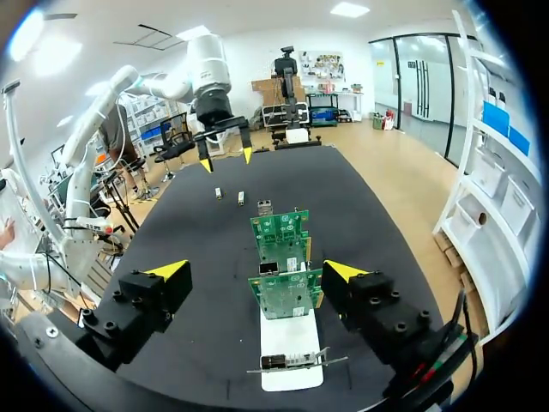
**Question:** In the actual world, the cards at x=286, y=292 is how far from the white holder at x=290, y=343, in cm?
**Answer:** Approximately 11.6 centimeters.

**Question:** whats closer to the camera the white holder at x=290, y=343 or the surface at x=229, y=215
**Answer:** The white holder at x=290, y=343.

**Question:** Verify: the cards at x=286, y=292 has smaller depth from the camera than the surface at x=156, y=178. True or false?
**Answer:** True.

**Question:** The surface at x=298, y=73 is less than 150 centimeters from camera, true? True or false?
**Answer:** False.

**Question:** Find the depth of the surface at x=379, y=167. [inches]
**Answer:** Approximately 73.8 inches.

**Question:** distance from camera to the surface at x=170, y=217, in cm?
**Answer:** Approximately 47.6 centimeters.

